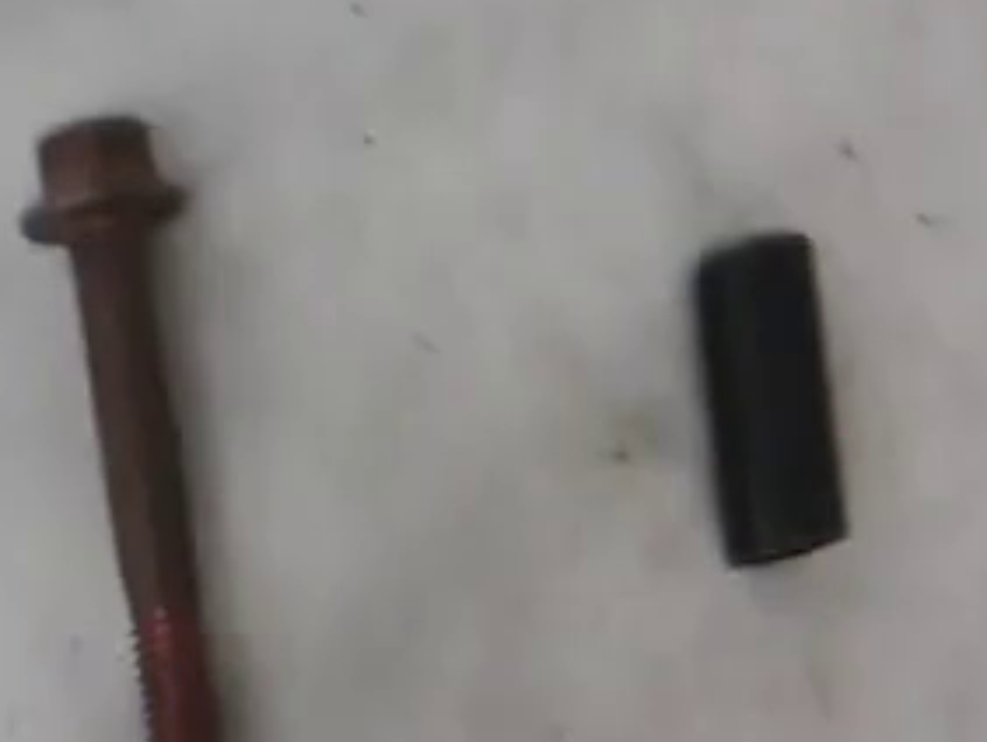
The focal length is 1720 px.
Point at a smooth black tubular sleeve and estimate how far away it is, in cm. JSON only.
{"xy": [782, 505], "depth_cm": 23.0}
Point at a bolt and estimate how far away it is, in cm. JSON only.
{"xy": [106, 201], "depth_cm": 21.2}
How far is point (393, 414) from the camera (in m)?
0.227
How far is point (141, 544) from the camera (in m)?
0.216
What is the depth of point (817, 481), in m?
0.231
